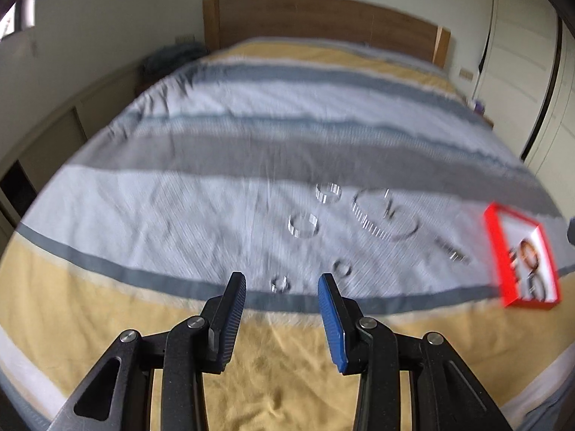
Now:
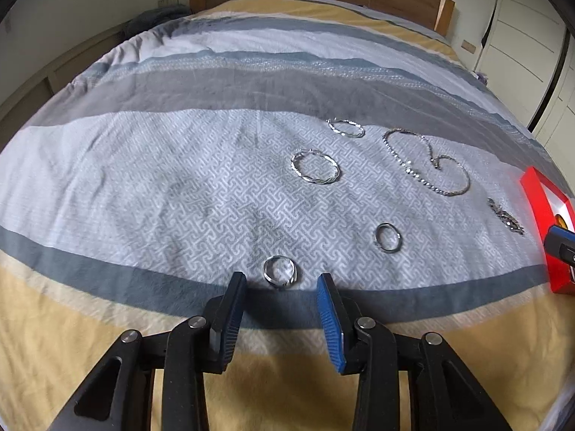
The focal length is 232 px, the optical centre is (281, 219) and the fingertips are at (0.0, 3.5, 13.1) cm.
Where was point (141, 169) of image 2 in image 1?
[195, 222]
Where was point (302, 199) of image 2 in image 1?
[292, 245]
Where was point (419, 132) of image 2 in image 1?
[385, 187]
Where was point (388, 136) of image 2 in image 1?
[357, 198]
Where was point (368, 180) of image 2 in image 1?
[335, 231]
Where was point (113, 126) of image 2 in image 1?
[166, 185]
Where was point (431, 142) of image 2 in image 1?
[393, 195]
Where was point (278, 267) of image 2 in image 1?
[278, 282]
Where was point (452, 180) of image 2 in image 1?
[401, 227]
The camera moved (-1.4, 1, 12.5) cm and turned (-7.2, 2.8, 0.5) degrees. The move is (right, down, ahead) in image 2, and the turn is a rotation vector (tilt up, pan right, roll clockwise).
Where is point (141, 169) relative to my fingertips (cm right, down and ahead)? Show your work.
Match in image 1: (195, 222)
Lens distortion: too large to triangulate
Estimated depth ≈ 16.2 cm
Right of the camera ≈ -11.5 cm
Down from the camera ≈ -4.2 cm
Offset = (right, down, depth) − fingertips = (-11.5, -4.2, 16.2) − (0.0, 3.5, 13.1) = (-11.5, -7.7, 3.1) cm
Between the fingers? no
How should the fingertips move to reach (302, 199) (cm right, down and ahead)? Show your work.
Match in image 1: (292, 245)
Lens distortion: small
Without the rotation = (292, 245) rotated by (7.2, -2.8, -0.5) degrees = (281, 216)
Shift in x = 281 − 302 = -21 px
Pixels from centre = 281 − 281 = 0 px
Depth = (focal length × move right − pixels from centre × move ahead) / shift = (232 × (-1.4) − 0 × 12.5) / (-21) = (-324.8 − 0) / (-21) = -324.8 / (-21) = 15.5 cm
Right of the camera = (x − centre x) × depth / focal length = (302 − 281) × 15.5 / 232 = 1.4 cm
Down from the camera = (y − centre y) × depth / focal length = (199 − 219) × 15.5 / 232 = -1.3 cm
Offset = (right, down, depth) − fingertips = (1.4, -1.3, 15.5) − (0.0, 3.5, 13.1) = (1.4, -4.8, 2.4) cm
Between the fingers? no
